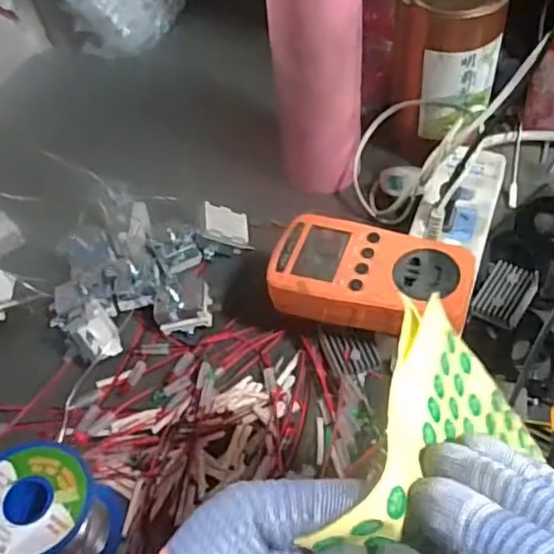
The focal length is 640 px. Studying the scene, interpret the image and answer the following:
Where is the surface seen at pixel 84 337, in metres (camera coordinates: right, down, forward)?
(-0.125, 0.041, 0.435)

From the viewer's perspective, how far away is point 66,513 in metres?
0.336

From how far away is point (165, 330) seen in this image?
1.520ft

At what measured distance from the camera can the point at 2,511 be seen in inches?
13.39

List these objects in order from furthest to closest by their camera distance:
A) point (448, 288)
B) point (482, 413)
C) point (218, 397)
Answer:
point (218, 397) > point (448, 288) > point (482, 413)

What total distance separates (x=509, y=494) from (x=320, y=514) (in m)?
0.055

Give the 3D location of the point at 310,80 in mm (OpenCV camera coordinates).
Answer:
(26, -138, 460)

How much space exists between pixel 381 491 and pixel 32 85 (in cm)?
61.8

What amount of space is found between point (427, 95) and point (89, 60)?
1.204ft

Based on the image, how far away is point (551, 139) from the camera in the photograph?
54.1 cm

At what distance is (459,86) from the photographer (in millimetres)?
491

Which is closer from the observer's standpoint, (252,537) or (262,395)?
(252,537)

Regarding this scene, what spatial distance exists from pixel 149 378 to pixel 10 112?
35.3cm

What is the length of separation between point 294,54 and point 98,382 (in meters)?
0.262

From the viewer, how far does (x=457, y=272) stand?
393 millimetres

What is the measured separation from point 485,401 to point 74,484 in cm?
22.1

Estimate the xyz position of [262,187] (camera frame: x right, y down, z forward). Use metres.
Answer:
(-0.011, -0.078, 0.570)

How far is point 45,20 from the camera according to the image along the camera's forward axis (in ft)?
2.350

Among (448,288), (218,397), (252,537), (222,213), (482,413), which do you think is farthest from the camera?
(222,213)

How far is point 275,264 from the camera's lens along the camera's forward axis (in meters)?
0.416

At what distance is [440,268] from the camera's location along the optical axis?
1.300 feet

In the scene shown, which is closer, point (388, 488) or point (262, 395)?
point (388, 488)
